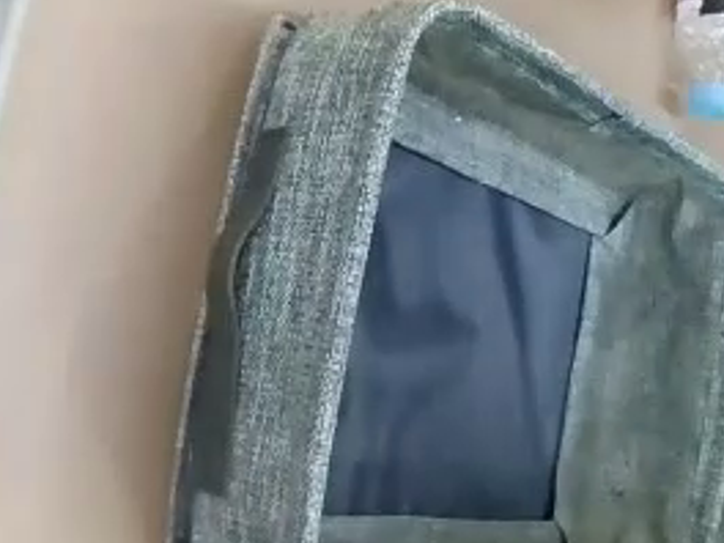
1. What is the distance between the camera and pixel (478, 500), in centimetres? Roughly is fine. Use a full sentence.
The distance between the lens and pixel (478, 500) is 48 centimetres.
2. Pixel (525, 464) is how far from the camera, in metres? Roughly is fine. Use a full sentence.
Along the camera's viewing axis, pixel (525, 464) is 0.50 metres out.
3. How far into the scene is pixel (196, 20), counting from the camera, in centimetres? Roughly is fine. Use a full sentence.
Pixel (196, 20) sits 37 centimetres from the camera.
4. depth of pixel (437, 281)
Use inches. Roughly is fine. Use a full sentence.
Pixel (437, 281) has a depth from the camera of 18 inches.
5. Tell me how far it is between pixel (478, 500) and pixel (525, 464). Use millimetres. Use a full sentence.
Pixel (478, 500) and pixel (525, 464) sit about 39 millimetres from each other.
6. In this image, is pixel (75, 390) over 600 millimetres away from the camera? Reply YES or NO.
NO
